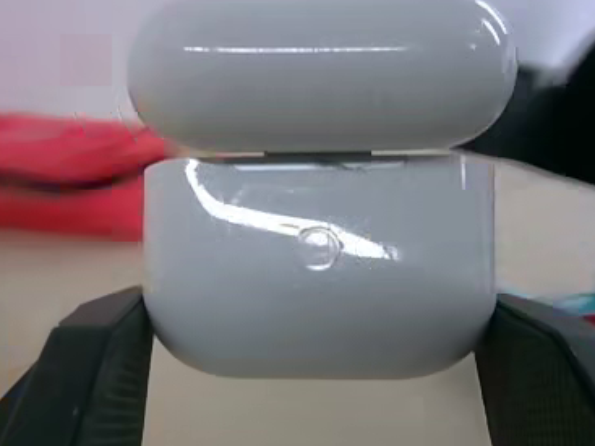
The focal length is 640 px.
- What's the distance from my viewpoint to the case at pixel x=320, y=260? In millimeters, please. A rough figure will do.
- about 85 mm
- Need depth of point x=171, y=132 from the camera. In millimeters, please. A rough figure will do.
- about 88 mm
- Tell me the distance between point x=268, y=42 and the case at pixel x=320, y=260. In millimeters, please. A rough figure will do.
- about 28 mm
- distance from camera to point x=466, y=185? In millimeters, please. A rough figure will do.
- about 89 mm
